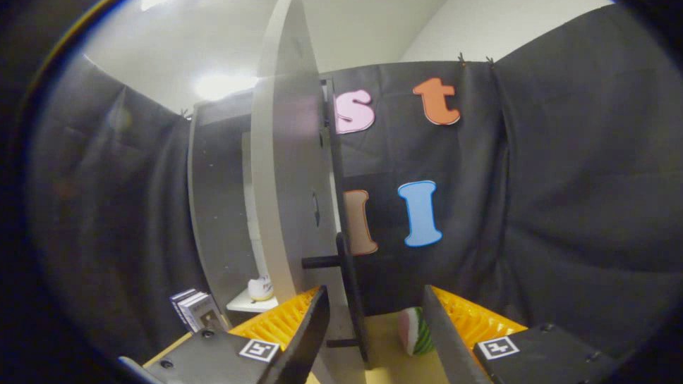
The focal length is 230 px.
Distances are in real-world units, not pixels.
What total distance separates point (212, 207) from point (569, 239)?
114.8 cm

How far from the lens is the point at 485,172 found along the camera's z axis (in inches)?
32.77

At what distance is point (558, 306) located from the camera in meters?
0.46

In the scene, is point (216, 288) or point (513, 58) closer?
point (216, 288)

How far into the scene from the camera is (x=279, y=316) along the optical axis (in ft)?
0.34

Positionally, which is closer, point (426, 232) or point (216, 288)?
point (216, 288)

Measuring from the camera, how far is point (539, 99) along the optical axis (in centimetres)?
58.8

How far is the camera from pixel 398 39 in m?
2.00

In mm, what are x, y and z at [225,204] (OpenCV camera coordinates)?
(-360, 41, 649)

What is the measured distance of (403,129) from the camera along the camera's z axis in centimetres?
93.8

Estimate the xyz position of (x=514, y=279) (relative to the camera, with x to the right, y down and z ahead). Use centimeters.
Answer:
(76.0, 46.0, 75.7)

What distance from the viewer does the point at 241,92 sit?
52.5cm

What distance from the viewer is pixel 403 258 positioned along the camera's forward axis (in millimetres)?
940

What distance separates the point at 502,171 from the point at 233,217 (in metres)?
1.07

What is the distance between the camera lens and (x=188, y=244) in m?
1.05

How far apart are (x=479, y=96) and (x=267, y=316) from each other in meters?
1.15

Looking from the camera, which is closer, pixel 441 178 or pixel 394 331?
pixel 394 331

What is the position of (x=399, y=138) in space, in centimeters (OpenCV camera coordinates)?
(23.9, -26.5, 94.2)

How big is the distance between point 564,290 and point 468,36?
174.5 cm

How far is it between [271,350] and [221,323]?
3.371 ft

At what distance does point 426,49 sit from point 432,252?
203.8 cm
